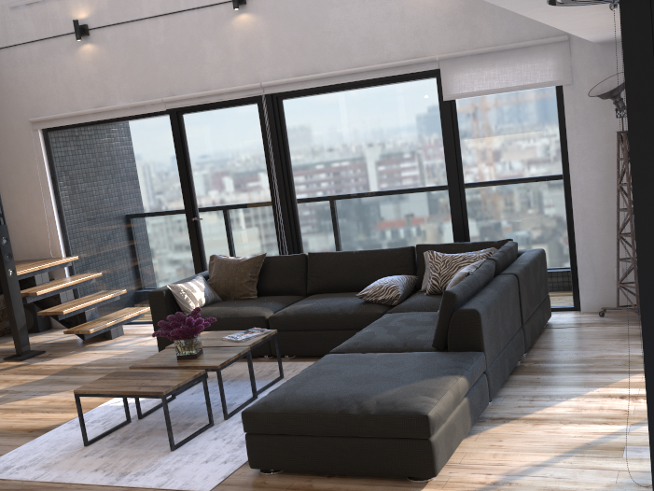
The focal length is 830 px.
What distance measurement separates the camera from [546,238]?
6.60 meters

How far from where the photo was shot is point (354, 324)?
5992mm

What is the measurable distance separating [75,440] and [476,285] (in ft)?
8.56

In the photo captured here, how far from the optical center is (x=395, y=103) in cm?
695

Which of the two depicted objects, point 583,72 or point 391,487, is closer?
point 391,487

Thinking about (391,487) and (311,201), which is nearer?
(391,487)

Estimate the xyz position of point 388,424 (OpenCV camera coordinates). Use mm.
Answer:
(283, 821, 3766)

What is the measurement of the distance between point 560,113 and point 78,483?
433 cm

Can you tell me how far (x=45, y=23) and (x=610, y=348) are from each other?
240 inches

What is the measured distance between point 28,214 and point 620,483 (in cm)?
698

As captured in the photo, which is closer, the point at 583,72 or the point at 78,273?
the point at 583,72

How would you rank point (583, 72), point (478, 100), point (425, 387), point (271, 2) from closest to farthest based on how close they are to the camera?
point (425, 387), point (583, 72), point (478, 100), point (271, 2)

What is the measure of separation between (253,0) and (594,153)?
318 cm

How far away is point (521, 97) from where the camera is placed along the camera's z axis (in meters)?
6.50

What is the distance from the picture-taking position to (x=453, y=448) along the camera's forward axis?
3.97 m

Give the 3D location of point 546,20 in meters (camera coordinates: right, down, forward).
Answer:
(1.07, -1.10, 4.02)

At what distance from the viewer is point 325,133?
728cm

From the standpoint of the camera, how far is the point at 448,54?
6.56 m

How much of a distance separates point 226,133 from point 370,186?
58.6 inches

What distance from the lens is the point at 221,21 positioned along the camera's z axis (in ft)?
24.4

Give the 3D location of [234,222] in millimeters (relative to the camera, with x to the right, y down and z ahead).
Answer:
(-858, -211, 7829)

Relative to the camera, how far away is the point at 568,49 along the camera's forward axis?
619 cm

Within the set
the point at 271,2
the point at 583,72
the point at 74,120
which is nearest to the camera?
the point at 583,72
